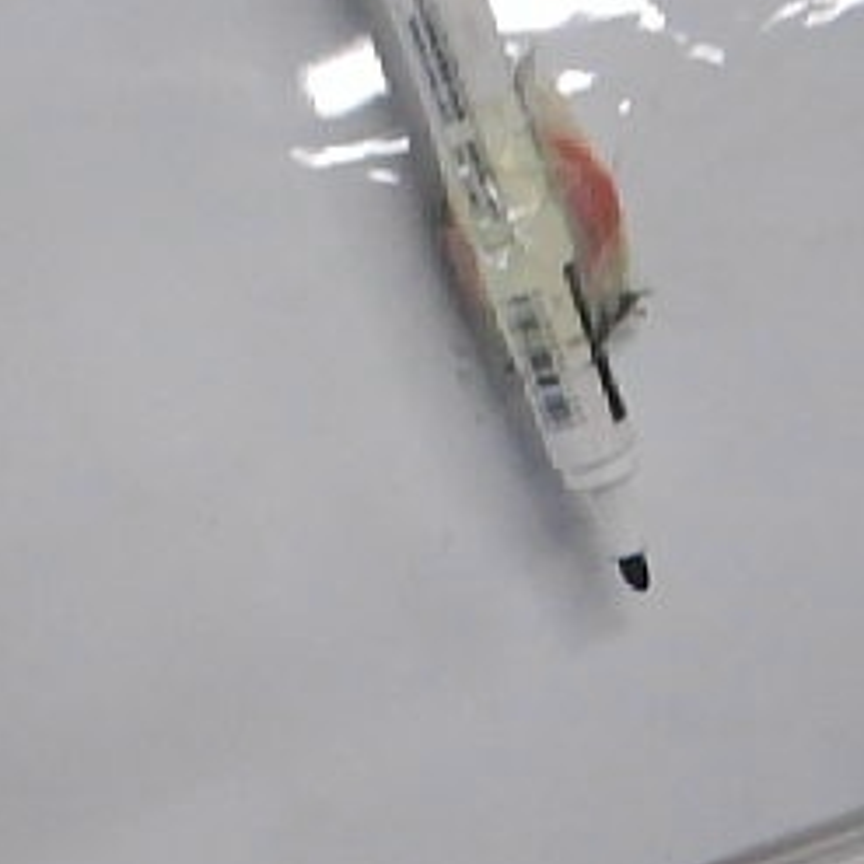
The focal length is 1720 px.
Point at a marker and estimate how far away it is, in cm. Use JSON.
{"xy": [491, 155], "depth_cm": 27.2}
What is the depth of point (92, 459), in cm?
30.4
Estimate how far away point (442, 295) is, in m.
0.301
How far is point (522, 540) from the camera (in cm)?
31.2
